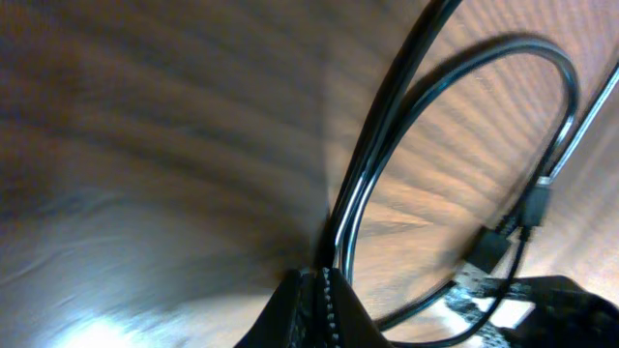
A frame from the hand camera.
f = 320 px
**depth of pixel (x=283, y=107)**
6.3 cm

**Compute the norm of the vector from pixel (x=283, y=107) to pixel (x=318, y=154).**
1.6 cm

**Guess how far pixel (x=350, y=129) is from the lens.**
7.6 cm

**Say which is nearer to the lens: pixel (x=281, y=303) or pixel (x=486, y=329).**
pixel (x=281, y=303)

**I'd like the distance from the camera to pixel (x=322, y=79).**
6.4 cm

